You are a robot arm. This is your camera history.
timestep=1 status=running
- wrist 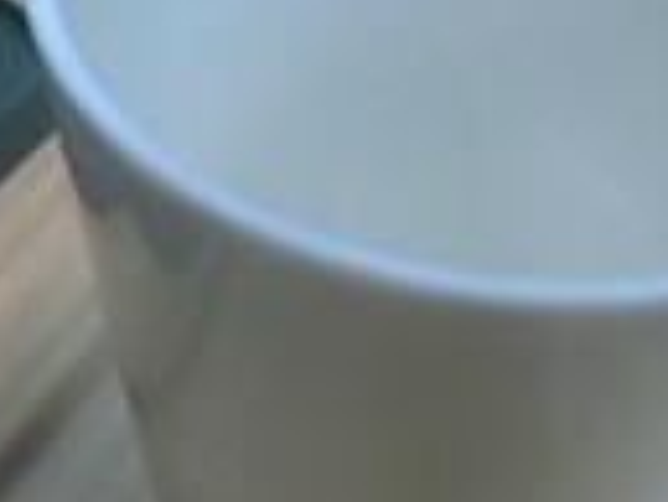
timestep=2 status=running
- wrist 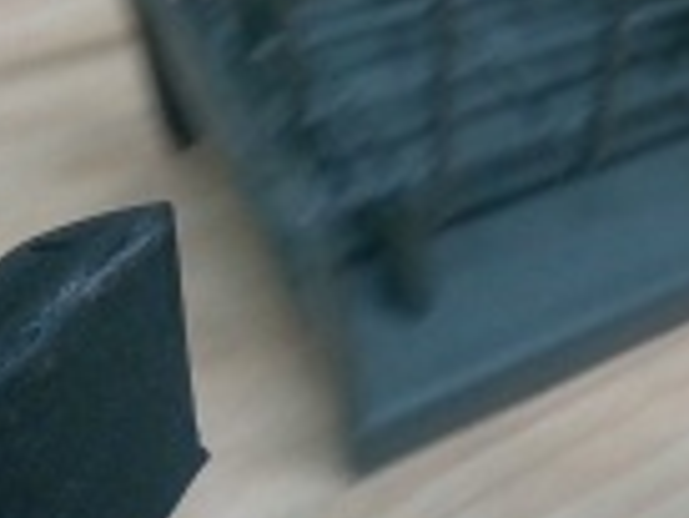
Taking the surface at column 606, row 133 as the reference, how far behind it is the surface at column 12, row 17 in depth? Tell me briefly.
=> Close to 9.0 centimetres.
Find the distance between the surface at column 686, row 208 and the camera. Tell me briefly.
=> Depth: 20.1 centimetres.
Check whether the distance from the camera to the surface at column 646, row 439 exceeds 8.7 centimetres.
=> yes
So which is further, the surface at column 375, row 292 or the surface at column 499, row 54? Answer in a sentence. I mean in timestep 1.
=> The more distant is the surface at column 499, row 54.
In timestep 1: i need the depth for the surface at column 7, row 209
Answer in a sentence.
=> It's 20.3 centimetres away.
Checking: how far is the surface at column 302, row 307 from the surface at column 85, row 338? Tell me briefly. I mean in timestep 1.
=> Straight line: 11.7 centimetres.
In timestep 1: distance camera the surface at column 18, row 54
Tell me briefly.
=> Close to 20.2 centimetres.
